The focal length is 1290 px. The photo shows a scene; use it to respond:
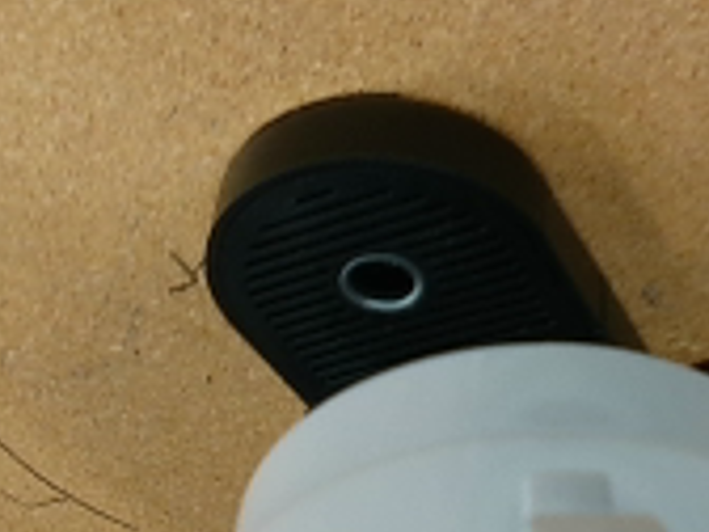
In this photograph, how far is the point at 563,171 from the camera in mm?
424

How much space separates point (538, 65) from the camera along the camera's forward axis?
39.3cm

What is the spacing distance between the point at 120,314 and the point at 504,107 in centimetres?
18.1

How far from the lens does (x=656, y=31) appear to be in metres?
0.38

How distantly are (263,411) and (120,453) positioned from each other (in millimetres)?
76

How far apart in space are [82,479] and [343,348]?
0.19 m

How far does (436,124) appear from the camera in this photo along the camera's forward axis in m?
0.40

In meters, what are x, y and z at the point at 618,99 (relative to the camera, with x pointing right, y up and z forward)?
(0.083, 0.052, 0.400)

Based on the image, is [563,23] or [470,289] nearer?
[563,23]

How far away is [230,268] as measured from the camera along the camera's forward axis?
431mm

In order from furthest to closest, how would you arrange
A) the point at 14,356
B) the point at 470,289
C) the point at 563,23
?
the point at 14,356, the point at 470,289, the point at 563,23

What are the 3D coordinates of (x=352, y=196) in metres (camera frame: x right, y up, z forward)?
(-0.001, 0.022, 0.401)

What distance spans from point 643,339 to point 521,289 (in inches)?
3.28

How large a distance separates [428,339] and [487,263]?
0.05 m

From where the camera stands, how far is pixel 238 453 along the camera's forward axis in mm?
569

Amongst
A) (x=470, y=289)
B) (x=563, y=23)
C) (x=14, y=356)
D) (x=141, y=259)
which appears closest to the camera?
(x=563, y=23)

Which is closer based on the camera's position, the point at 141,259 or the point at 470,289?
the point at 470,289

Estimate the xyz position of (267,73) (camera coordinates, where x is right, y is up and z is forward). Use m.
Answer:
(-0.027, 0.060, 0.408)

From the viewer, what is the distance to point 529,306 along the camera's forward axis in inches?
16.96

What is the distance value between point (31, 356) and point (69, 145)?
12.3 cm

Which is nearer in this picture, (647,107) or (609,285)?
(647,107)

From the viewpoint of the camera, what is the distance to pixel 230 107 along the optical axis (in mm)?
420

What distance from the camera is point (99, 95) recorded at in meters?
0.42
